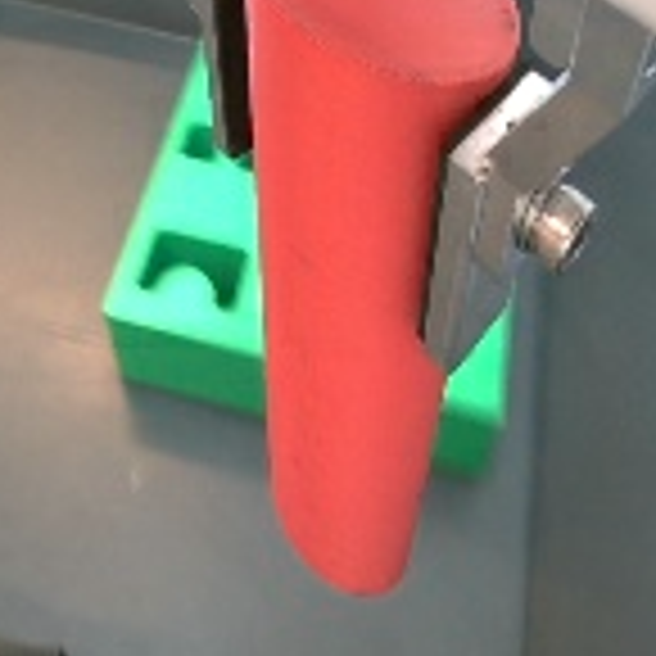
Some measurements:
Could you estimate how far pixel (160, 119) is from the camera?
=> It's about 22.0 inches away.
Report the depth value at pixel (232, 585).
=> Roughly 15.2 inches.
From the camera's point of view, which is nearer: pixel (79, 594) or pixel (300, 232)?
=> Pixel (300, 232) is nearer the lens.
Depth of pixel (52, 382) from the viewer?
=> I'd say 17.4 inches.
